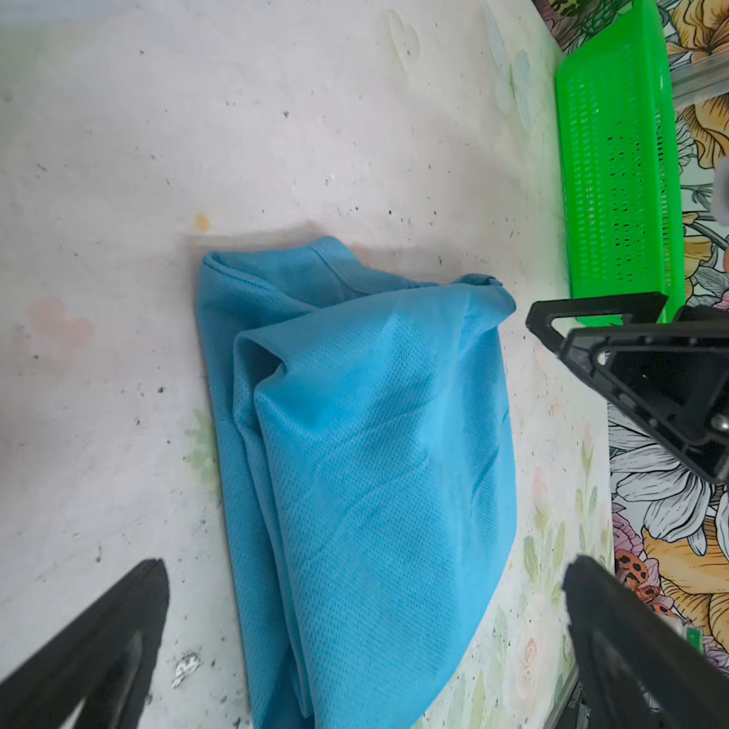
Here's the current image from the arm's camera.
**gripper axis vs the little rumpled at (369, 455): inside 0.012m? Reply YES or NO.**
NO

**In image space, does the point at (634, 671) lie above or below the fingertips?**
below

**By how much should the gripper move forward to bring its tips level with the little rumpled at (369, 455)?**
0.069m

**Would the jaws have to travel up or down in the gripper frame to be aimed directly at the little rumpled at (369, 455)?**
down

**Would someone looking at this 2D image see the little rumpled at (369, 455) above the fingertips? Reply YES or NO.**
YES

